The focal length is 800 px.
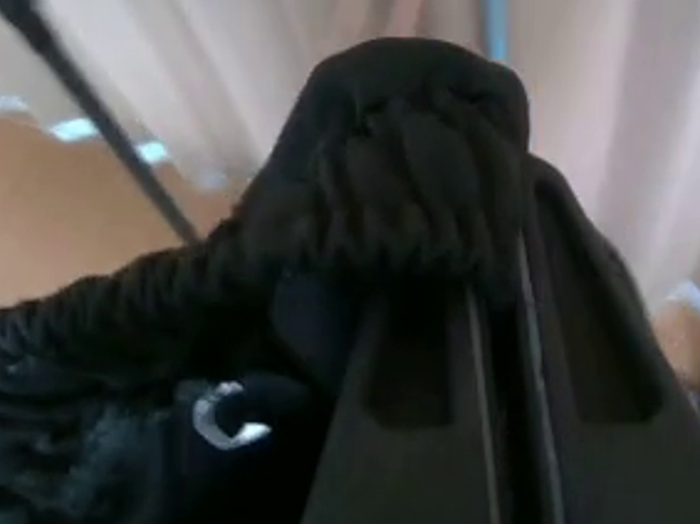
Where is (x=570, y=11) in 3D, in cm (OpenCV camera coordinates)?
(21.0, -23.9, 73.8)

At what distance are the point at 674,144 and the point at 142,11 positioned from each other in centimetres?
70.8

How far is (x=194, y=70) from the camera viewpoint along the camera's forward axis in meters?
1.097

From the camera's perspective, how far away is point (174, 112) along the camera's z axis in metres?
1.327

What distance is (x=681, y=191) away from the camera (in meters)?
0.918

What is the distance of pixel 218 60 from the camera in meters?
1.047

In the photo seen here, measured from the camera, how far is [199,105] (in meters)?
1.296

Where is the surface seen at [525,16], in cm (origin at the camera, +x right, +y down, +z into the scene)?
(16.5, -23.0, 73.0)

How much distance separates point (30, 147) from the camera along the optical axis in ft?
5.541

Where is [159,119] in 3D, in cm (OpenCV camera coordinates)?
(-30.7, -23.5, 134.0)

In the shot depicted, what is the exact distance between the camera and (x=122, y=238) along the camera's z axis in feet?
5.089

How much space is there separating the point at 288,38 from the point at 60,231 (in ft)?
2.783

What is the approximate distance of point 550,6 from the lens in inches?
28.47

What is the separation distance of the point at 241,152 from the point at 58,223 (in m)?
0.484

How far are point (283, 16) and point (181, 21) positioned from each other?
185mm

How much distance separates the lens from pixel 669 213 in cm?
96.1
